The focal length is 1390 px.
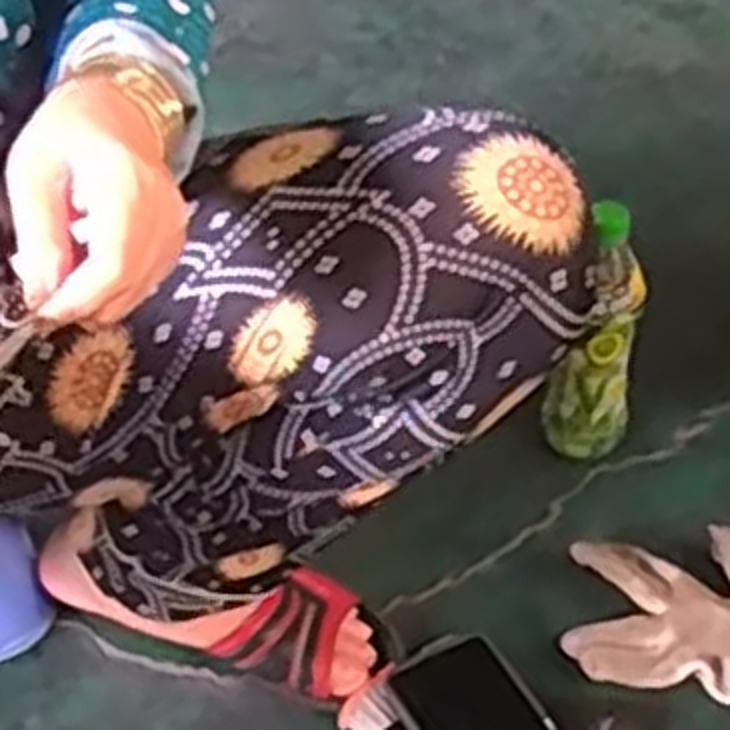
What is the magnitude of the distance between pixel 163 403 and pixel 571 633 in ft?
1.192

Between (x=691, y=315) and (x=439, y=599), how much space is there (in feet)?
1.448

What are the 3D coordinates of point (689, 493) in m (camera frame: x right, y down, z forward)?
(0.251, 0.099, 1.057)

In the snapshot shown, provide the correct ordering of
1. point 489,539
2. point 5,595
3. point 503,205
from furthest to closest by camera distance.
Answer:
point 489,539 > point 5,595 > point 503,205

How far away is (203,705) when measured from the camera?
3.004 ft

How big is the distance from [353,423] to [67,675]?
1.133 feet

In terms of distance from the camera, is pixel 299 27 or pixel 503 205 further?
pixel 299 27

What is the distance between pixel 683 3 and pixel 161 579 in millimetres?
1085

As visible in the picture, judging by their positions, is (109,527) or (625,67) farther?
(625,67)

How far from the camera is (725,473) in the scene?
107.0cm

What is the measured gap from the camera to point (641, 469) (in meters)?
1.075

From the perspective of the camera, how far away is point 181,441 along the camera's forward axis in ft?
2.475

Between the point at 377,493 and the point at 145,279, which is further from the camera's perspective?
the point at 377,493

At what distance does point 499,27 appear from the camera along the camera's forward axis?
163.4cm

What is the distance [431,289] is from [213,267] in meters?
0.117

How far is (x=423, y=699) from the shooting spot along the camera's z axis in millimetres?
1131

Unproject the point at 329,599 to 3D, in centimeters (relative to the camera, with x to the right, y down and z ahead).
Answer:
(-2.5, 16.0, 94.4)

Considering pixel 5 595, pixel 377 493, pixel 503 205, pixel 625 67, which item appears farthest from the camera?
pixel 625 67

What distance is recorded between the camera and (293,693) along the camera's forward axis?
0.907 meters

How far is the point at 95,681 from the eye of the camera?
3.083ft

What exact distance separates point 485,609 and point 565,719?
4.04 inches

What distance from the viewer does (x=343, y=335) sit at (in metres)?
0.684

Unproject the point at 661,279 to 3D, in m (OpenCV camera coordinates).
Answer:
(0.280, -0.082, 1.300)
